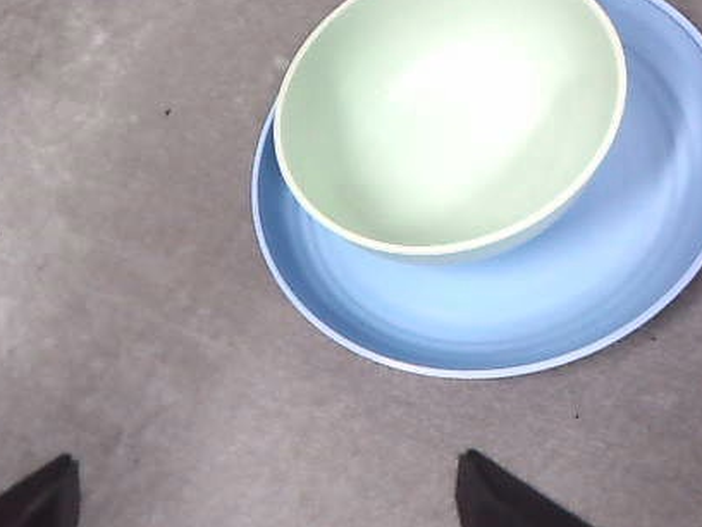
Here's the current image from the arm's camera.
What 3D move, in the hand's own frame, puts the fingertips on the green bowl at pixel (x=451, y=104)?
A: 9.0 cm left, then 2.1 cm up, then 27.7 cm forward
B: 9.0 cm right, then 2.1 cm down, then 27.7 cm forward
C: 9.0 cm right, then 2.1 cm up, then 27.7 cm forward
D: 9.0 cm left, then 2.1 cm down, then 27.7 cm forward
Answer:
C
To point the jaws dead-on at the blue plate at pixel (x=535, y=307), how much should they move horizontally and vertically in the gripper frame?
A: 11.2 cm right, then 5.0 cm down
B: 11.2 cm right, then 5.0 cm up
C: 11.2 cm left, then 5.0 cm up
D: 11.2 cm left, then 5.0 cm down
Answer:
A
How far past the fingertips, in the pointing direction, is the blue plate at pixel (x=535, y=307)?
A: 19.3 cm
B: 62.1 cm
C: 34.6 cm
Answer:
A
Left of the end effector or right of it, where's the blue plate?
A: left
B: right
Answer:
B
